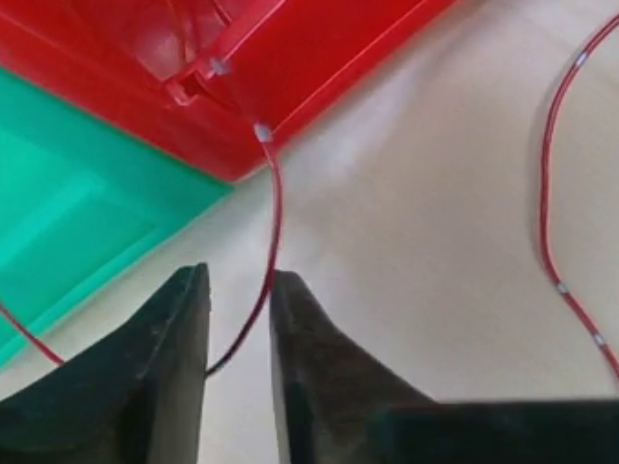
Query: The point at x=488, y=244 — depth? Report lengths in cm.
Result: Depth: 16.1 cm.
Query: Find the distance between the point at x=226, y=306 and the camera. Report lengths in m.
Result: I'd say 0.188 m.
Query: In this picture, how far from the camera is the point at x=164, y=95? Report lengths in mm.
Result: Depth: 123 mm.
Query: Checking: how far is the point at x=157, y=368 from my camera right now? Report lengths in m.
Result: 0.090 m from the camera.
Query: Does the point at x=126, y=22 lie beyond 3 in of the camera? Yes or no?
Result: Yes
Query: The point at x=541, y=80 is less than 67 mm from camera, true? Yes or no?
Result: No
